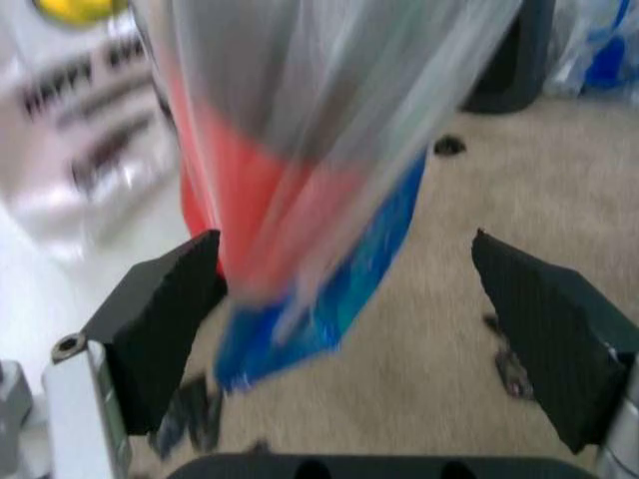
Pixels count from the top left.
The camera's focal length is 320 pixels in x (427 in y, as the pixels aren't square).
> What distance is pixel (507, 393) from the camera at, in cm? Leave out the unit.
37.0
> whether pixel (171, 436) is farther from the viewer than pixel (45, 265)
yes
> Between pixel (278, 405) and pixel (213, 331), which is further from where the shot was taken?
pixel (213, 331)
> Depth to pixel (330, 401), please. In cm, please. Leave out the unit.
41.4
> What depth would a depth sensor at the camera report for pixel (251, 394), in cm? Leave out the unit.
43.7
